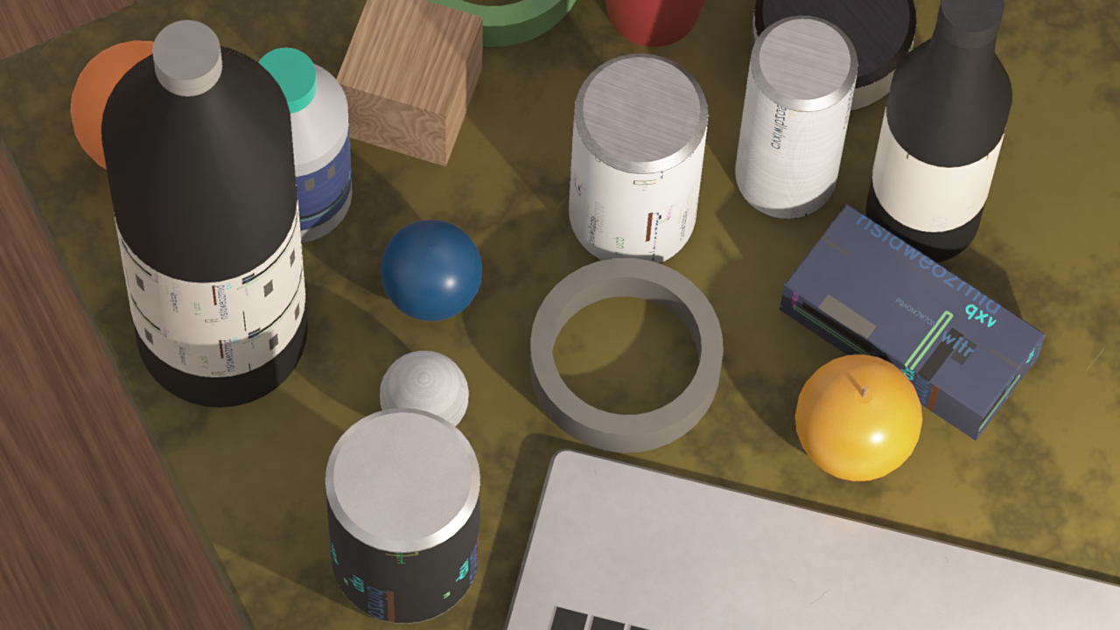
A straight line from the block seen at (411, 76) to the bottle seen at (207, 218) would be 0.25 metres long.
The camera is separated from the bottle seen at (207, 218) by 1.95 metres.
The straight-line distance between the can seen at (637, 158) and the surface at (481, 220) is 0.15 metres.
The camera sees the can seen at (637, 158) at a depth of 2.09 metres.
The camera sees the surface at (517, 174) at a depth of 2.22 metres.
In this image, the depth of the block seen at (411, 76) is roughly 2.17 metres.
